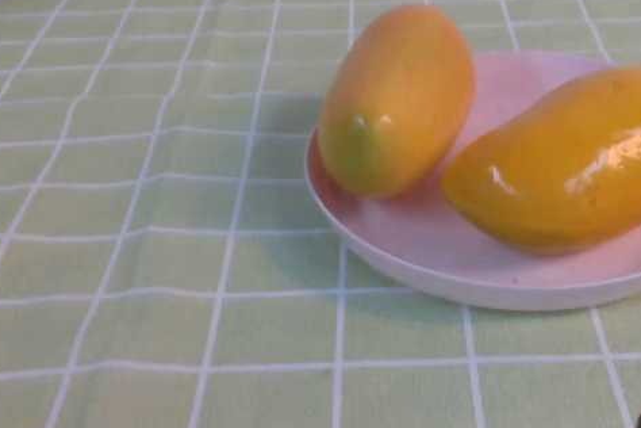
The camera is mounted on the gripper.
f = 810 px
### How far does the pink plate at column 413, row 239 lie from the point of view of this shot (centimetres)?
Around 34.2 centimetres.

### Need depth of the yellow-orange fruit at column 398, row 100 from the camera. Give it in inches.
Around 12.5 inches.

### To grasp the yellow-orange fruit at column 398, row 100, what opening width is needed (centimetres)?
Around 5.6 centimetres.

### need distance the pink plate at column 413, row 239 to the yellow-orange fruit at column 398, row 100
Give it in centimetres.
Around 5.7 centimetres.

